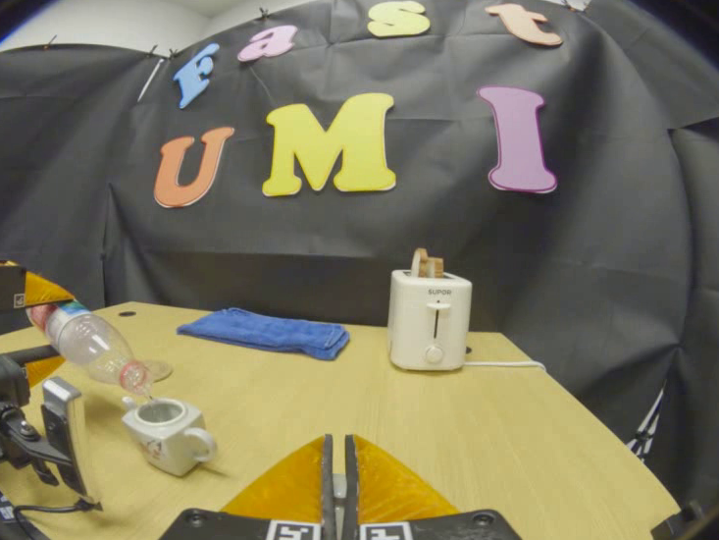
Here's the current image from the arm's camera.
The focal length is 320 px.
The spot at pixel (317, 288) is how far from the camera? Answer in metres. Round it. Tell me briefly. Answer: Roughly 0.73 metres.
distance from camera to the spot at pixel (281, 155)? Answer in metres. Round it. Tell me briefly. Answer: It's 0.76 metres away.
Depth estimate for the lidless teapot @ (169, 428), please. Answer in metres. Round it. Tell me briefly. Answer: It's roughly 0.17 metres from the lens.
